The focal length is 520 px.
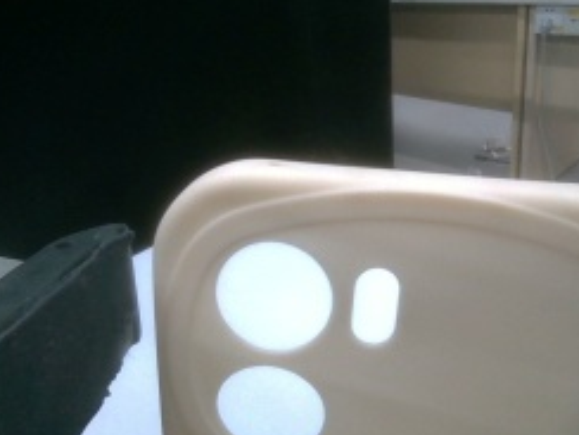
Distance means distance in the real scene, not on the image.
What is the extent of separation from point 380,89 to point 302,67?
0.836 feet

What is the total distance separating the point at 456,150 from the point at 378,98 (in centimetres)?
100.7

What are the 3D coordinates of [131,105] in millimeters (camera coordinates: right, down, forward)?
(-331, -237, 1125)

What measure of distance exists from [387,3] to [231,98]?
474 mm

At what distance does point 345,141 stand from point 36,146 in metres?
0.881

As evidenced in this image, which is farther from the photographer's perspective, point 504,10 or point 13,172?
point 504,10

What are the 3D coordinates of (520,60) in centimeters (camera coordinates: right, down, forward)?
(73.5, -49.8, 156.2)

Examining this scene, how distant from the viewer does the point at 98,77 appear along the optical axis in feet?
3.485

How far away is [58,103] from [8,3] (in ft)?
0.609

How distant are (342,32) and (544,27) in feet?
2.027

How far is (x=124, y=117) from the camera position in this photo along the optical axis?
1.111 meters

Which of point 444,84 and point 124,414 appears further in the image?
point 444,84

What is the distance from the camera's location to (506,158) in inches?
83.89

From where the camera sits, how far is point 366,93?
4.767ft

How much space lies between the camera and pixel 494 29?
5.216ft

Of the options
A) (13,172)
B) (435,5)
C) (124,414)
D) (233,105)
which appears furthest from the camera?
(435,5)

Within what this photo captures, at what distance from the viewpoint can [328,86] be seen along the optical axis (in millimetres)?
1515

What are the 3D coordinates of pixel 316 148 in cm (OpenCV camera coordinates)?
(9.0, -21.8, 163.2)

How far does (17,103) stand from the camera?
3.061 feet

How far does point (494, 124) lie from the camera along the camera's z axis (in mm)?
2429

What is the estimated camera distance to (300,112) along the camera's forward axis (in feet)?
5.177

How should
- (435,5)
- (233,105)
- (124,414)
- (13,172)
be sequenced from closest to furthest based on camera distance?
(124,414)
(13,172)
(233,105)
(435,5)
